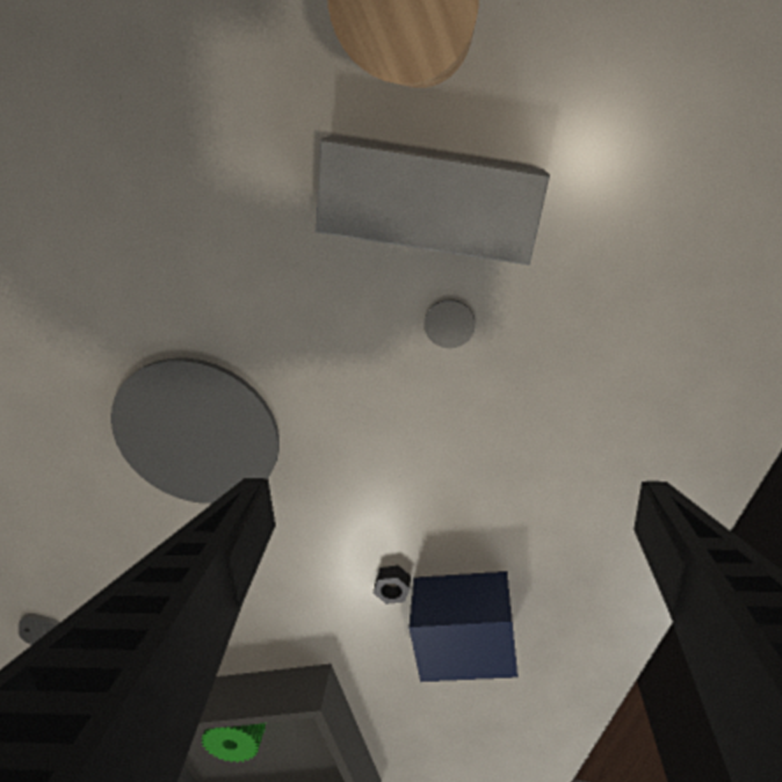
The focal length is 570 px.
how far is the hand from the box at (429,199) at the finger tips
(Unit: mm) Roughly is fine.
132
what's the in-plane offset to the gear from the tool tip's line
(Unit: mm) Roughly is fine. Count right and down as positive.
(-144, 309)
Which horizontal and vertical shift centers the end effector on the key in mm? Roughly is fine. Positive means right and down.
(-264, 218)
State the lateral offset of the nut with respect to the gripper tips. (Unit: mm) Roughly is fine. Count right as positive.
-32
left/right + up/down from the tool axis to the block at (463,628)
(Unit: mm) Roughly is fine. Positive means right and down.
(9, 166)
